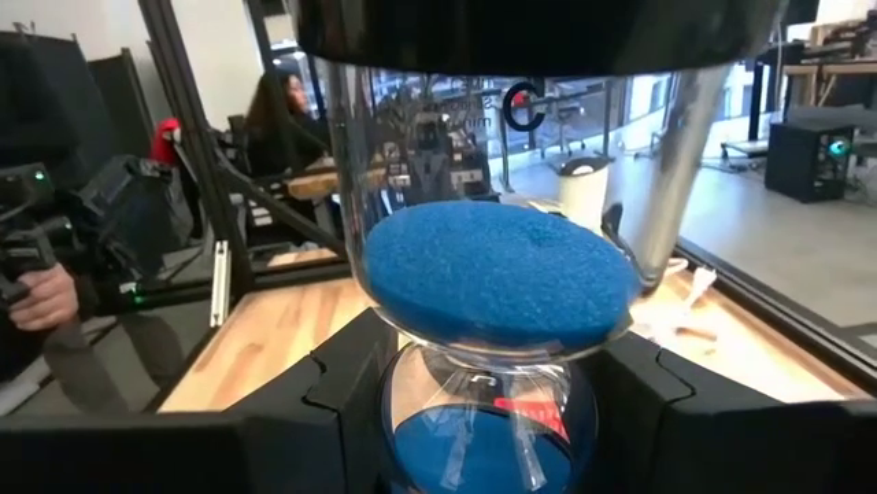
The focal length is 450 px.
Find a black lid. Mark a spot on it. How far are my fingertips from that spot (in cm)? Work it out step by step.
Where the fingertips would meet: pixel (479, 318), depth: about 10.9 cm
Black lid: pixel (440, 36), depth: about 4.8 cm
Ahead = object depth - fingertip depth = 4.8 - 10.9 = -6.1 cm
Right of the fingertips: about -1.0 cm
Down from the fingertips: about -4.1 cm
Total distance = sqrt(ahead^2 + right^2 + down^2) = sqrt((-6.1)^2 + (-1.0)^2 + (-4.1)^2) = 7.4 cm
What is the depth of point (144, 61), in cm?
336.9
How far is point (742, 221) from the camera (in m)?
2.734
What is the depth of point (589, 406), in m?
0.080
